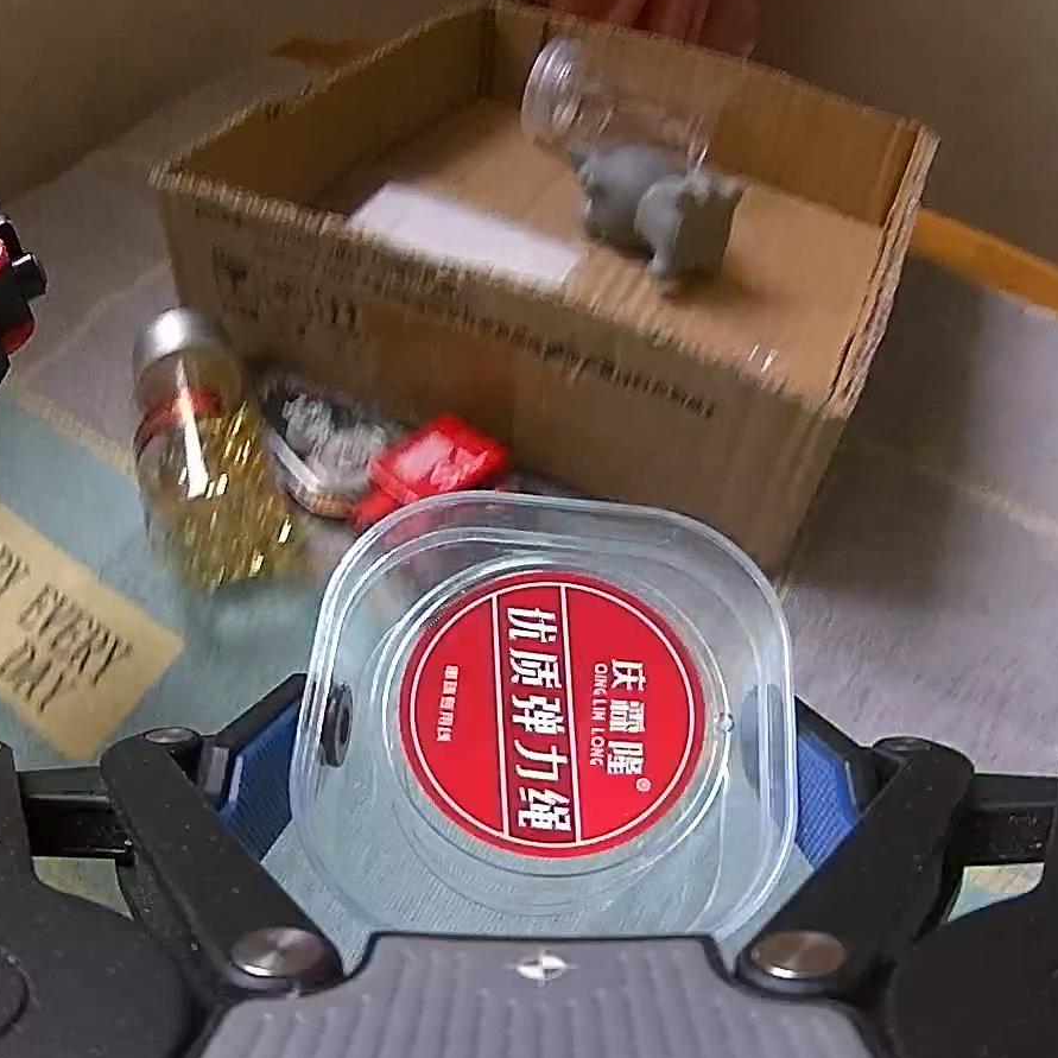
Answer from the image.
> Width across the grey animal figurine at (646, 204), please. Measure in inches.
2.6 inches.
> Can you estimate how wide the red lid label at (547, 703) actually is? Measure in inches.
1.6 inches.
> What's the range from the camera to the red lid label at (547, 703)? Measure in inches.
4.4 inches.
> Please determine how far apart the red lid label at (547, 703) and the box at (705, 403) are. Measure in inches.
5.9 inches.
